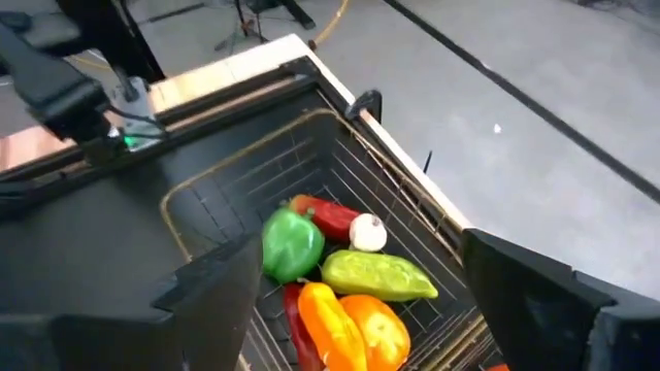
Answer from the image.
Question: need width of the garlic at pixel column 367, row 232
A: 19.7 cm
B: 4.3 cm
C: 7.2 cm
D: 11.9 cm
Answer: B: 4.3 cm

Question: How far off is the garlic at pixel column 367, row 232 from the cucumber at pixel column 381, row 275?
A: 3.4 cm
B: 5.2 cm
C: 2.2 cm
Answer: B: 5.2 cm

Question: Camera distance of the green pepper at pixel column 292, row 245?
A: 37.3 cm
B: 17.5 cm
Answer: A: 37.3 cm

